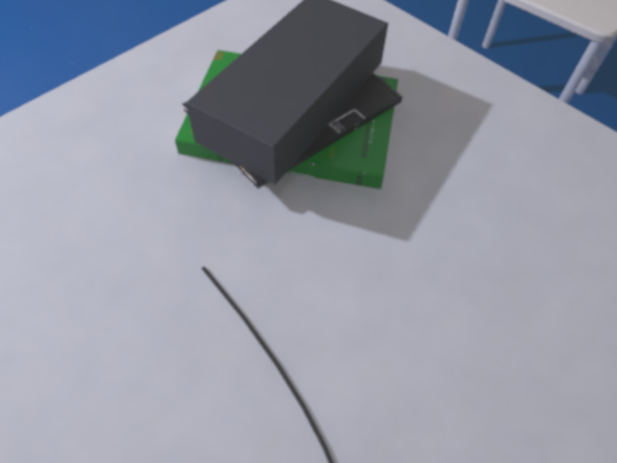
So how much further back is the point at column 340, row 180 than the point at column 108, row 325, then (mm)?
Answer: 89 millimeters.
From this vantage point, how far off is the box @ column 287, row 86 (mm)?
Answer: 501 millimeters.
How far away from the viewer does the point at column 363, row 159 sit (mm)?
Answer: 540 millimeters.
